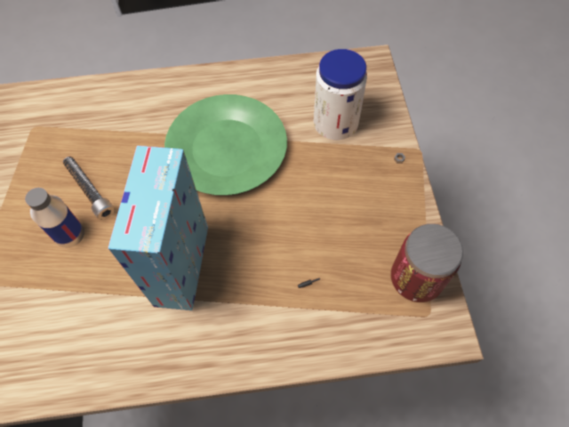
the box located at (161, 228) depth (from camera) (m):
0.577
the jar located at (426, 262) depth (from camera) (m):
0.665
the plate located at (228, 142) depth (from camera) (m):
0.889
